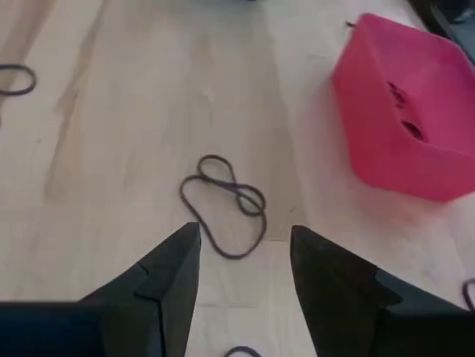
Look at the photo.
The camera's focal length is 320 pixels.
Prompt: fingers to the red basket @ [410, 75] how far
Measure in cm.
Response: 39 centimeters.

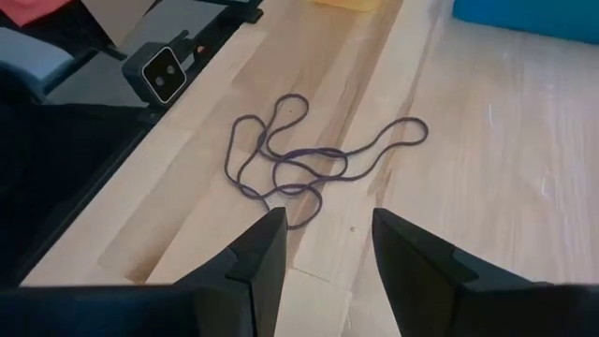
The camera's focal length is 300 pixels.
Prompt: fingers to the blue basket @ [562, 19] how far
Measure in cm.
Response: 36 centimeters.

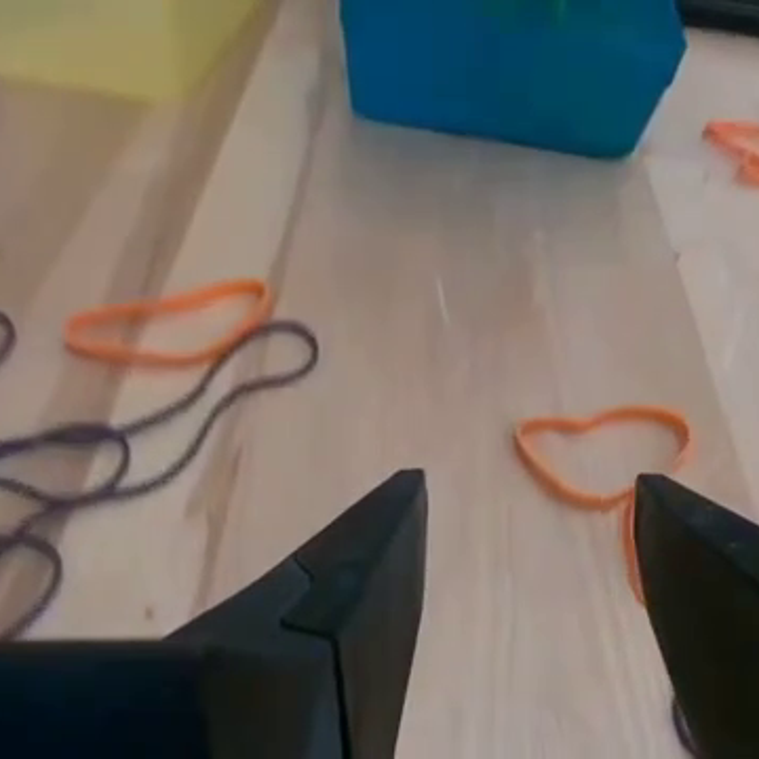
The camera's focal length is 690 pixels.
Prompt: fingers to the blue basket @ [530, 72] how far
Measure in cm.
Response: 31 centimeters.

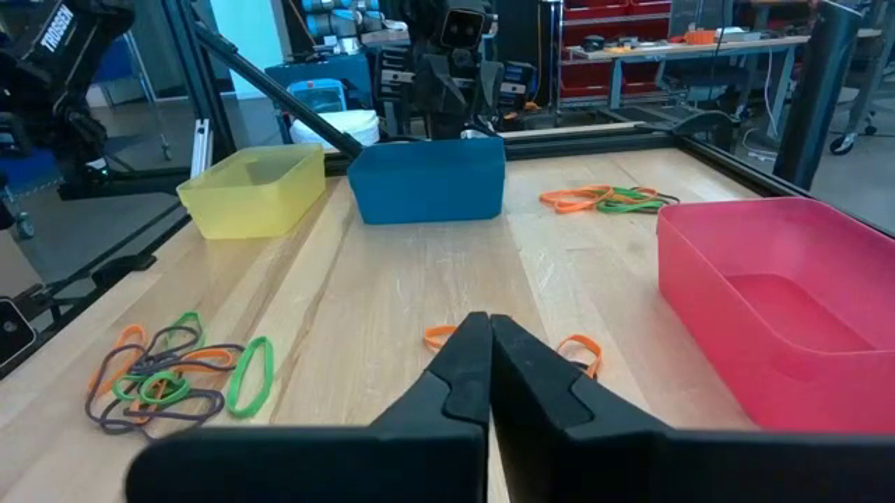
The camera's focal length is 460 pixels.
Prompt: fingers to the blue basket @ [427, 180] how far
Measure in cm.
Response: 42 centimeters.

